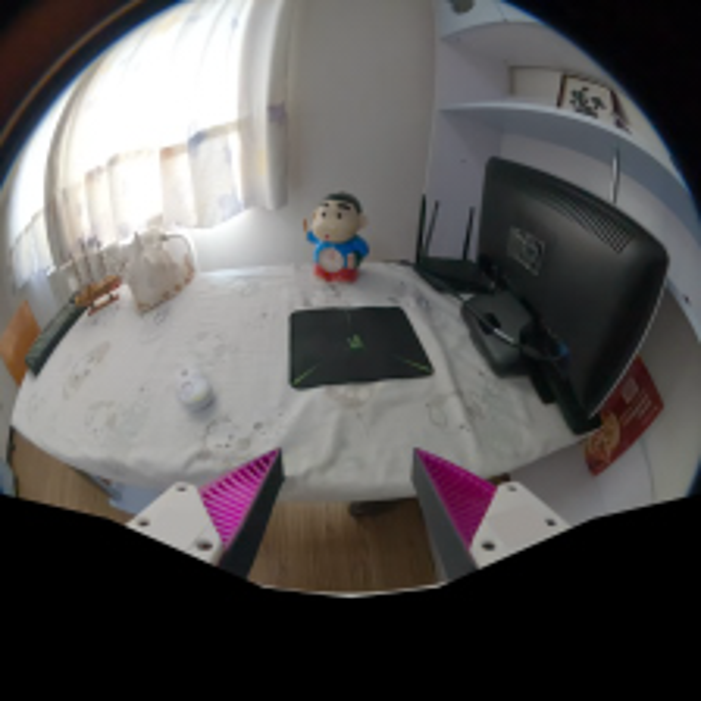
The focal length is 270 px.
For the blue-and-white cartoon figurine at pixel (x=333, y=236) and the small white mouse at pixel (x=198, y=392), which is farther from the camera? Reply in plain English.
That would be the blue-and-white cartoon figurine.
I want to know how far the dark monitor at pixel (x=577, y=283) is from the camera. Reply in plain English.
About 29.4cm from the camera.
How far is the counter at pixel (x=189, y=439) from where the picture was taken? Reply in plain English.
It's roughly 34.1cm from the lens.
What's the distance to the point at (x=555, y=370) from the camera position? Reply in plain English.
Looks like 40.2cm.
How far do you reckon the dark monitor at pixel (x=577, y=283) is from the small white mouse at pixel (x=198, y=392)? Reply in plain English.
I get 61.0cm.
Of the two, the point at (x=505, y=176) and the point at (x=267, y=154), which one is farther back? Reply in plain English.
The point at (x=267, y=154), it's more distant.
